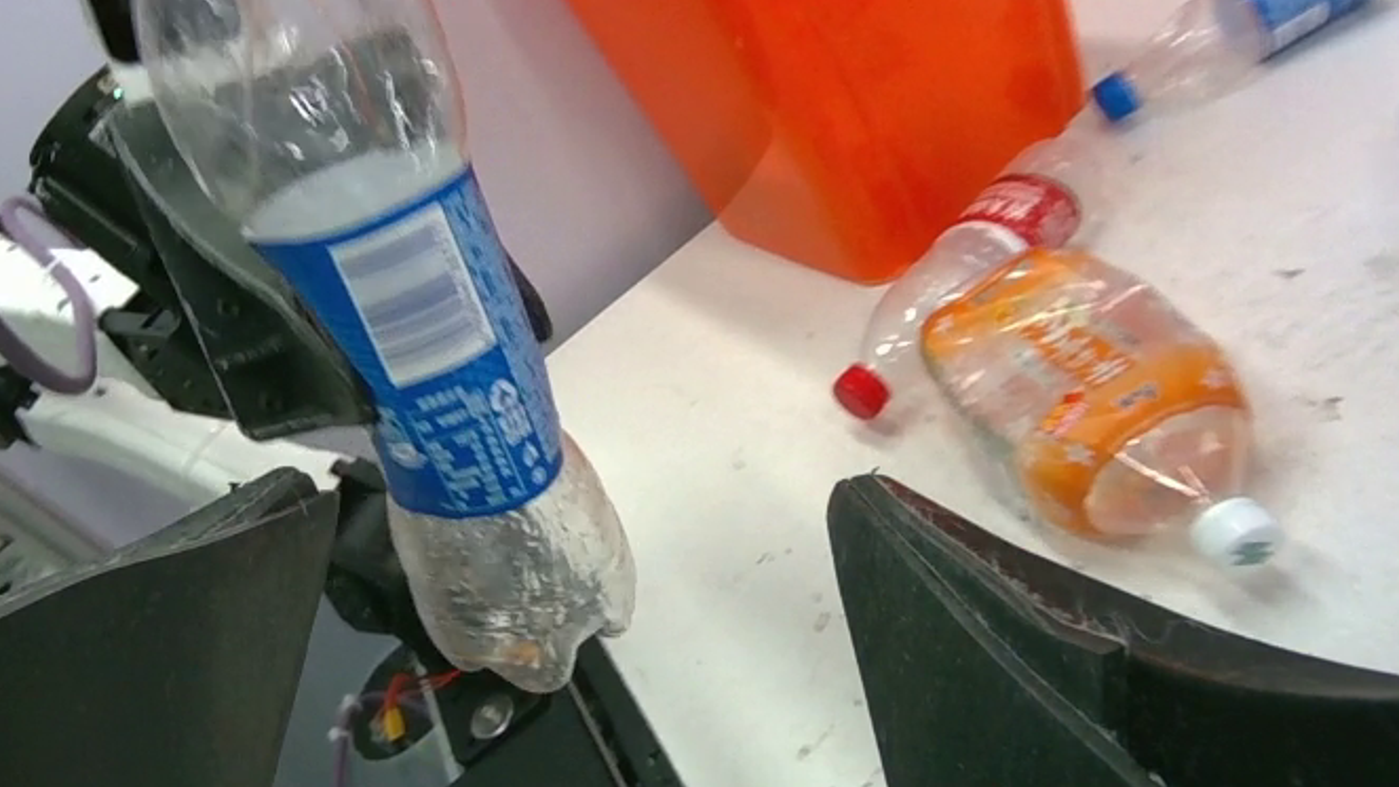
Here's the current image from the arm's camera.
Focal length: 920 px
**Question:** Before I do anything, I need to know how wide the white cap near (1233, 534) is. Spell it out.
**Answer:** twenty-nine millimetres

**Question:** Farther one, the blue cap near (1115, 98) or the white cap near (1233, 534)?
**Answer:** the blue cap

